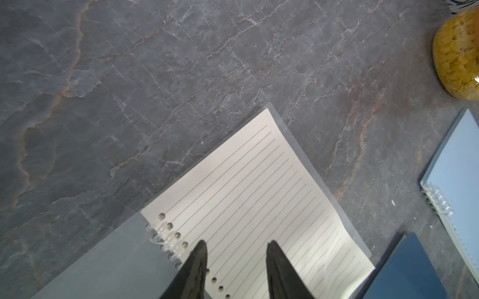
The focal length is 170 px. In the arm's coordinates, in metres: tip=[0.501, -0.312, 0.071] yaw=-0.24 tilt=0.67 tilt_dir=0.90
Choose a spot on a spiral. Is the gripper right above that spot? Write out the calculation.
Spiral: at (168, 238)
Spot straight below the gripper: (217, 220)
Gap right in the picture ≈ -0.041 m
Gap up in the picture ≈ -0.011 m
Picture right, in the arm's axes = (cos(yaw), sin(yaw)) = (cos(-0.24), sin(-0.24)) = (0.971, -0.238)
Picture up, in the arm's axes = (-sin(yaw), cos(yaw)) = (0.238, 0.971)
Move = gap right * picture right + gap up * picture up = -0.041 * (0.971, -0.238) + (-0.011) * (0.238, 0.971) = (-0.042, -0.001) m
Target = tip + move = (0.501, -0.312) + (-0.042, -0.001) = (0.459, -0.313) m
Distance to move = sqrt((-0.042)^2 + (-0.001)^2) = 0.042 m
Lined up (within 0.02 m)? 0.042 >= 0.02, so no
